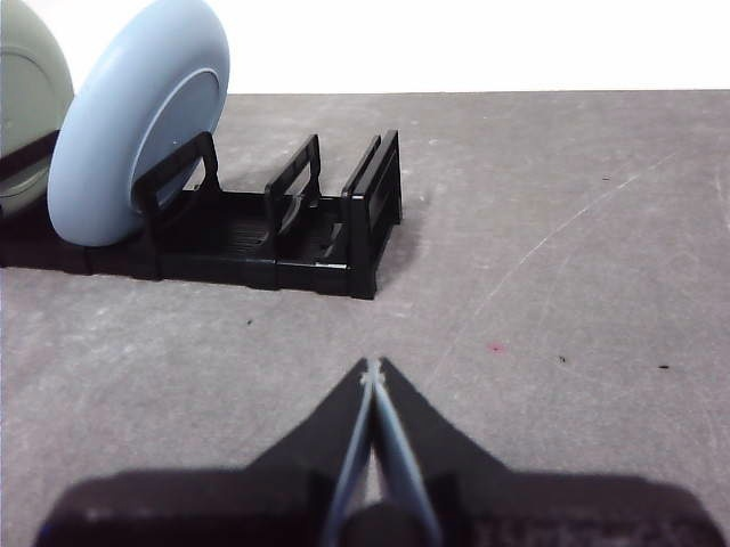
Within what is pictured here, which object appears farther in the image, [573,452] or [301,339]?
[301,339]

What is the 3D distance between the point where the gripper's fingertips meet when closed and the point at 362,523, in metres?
0.091

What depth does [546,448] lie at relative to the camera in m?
0.247

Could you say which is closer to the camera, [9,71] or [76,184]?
[76,184]

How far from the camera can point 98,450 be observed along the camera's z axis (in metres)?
0.262

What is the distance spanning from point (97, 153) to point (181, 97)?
75 millimetres

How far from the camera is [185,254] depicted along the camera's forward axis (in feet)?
1.229

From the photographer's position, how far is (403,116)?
66.1cm

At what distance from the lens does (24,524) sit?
9.08 inches

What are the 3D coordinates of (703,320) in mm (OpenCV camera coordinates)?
(198, 29, 310)

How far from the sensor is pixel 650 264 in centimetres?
36.0

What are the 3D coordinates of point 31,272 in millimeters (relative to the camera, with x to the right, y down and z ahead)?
(-270, 1, 406)

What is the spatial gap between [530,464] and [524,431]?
0.019 metres

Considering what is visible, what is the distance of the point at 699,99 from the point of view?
25.02 inches

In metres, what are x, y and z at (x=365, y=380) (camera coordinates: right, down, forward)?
(-0.002, 0.024, 0.113)

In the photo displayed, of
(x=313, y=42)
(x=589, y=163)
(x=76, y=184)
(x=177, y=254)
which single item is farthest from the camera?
(x=313, y=42)

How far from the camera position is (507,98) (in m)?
0.695

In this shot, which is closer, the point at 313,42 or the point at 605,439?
the point at 605,439

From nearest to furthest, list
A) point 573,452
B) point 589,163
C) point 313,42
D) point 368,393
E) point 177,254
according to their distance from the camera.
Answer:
point 368,393, point 573,452, point 177,254, point 589,163, point 313,42

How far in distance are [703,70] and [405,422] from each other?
76.5 centimetres

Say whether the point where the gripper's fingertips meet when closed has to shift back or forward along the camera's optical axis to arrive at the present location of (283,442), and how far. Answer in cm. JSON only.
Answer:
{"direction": "back", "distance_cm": 4.7}

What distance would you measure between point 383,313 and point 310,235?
0.111 m

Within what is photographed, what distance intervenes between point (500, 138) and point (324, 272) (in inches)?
12.64

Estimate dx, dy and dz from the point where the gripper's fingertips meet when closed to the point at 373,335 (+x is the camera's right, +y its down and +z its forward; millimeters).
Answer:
(0, 14, 187)

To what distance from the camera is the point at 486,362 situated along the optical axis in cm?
29.5

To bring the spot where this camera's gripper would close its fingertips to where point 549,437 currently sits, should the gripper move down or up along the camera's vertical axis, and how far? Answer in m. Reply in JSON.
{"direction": "down", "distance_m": 0.055}

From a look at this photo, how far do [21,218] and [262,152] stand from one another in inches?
9.93
